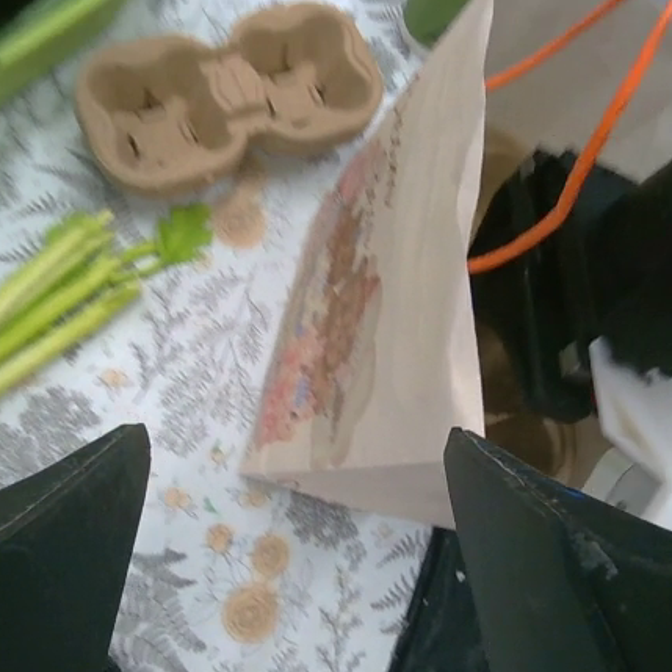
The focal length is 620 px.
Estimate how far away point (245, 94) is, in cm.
42.2
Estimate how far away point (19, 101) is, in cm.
44.2
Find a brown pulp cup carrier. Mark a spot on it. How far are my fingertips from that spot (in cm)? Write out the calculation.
Where the fingertips would meet: at (296, 441), depth ≈ 14.9 cm
Brown pulp cup carrier: at (174, 107), depth ≈ 45.1 cm
Ahead = object depth - fingertip depth = 45.1 - 14.9 = 30.2 cm
Right of the fingertips ≈ -9.3 cm
Down from the fingertips ≈ -21.0 cm
Total distance = √(ahead² + right² + down²) = √(30.2² + (-9.3)² + (-21.0)²) = 37.9 cm
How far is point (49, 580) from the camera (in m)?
0.093
